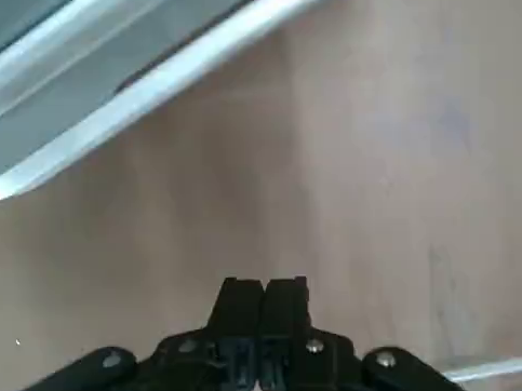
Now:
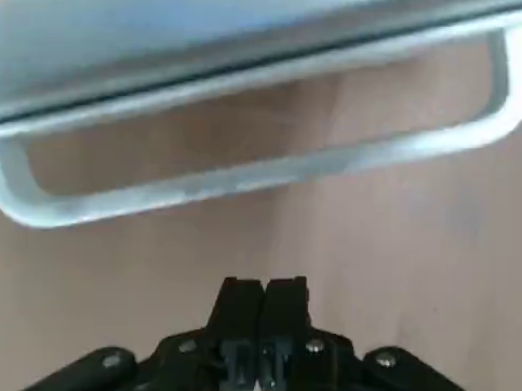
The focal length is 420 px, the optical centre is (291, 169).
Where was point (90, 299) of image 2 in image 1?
[132, 330]
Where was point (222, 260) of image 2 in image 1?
[239, 248]
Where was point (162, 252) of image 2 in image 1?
[181, 260]
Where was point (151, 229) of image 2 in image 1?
[164, 242]
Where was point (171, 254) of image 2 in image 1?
[190, 259]
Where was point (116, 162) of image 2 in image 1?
[109, 192]
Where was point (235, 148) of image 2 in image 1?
[211, 138]
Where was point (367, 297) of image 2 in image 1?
[387, 231]
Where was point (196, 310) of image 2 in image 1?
hidden
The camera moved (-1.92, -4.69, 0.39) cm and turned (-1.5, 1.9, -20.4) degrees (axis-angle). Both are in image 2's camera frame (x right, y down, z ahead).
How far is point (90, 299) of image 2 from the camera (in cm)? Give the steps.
Same point in image 1: (132, 330)
Lens distortion: small
With the camera's turn undone = (132, 330) rotated by (1.5, -1.9, 20.4) degrees = (73, 252)
Parallax in y = 252 - 299 = -47 px
Pixels from centre = 252 - 169 = 83 px
Depth = (focal length * move down - pixels from centre * move ahead) / parallax = (420 * (-4.69) - 83 * 0.39) / (-47) = (-1969.8 - 32.37) / (-47) = -2002.17 / (-47) = 42.6 cm
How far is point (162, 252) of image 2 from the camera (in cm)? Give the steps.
Same point in image 1: (181, 260)
Lens distortion: small
With the camera's turn undone = (181, 260) rotated by (1.5, -1.9, 20.4) degrees = (144, 203)
Parallax in y = 203 - 252 = -49 px
Pixels from centre = 203 - 169 = 34 px
Depth = (focal length * move down - pixels from centre * move ahead) / parallax = (420 * (-4.69) - 34 * 0.39) / (-49) = (-1969.8 - 13.26) / (-49) = -1983.06 / (-49) = 40.5 cm
